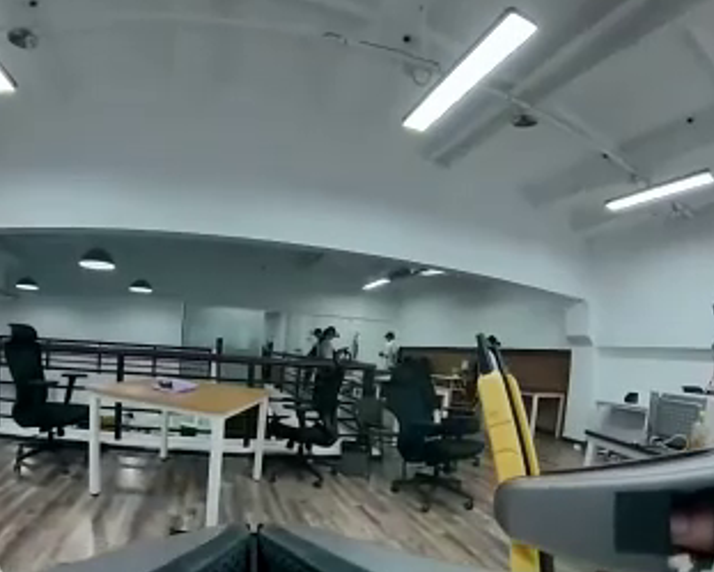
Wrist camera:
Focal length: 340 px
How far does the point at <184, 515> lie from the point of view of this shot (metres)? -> About 1.594 m
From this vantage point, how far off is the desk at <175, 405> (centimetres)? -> About 166.7 cm
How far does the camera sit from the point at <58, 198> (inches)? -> About 100.8 in
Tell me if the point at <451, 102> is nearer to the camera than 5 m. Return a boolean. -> True
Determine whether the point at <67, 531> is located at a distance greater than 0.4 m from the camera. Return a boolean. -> True
